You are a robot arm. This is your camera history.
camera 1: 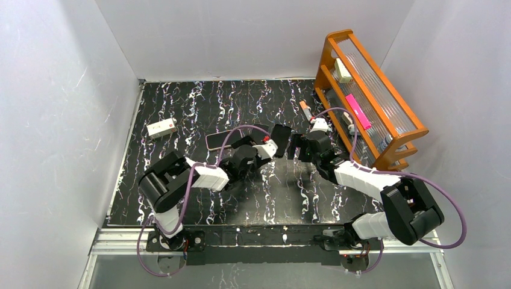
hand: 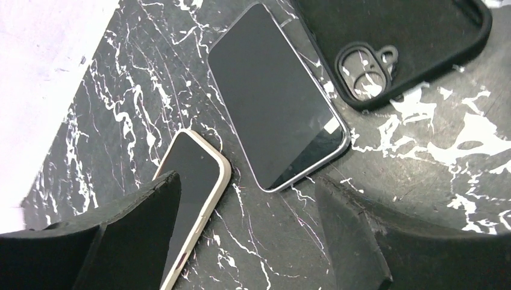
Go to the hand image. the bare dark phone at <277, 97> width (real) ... 0.072 m
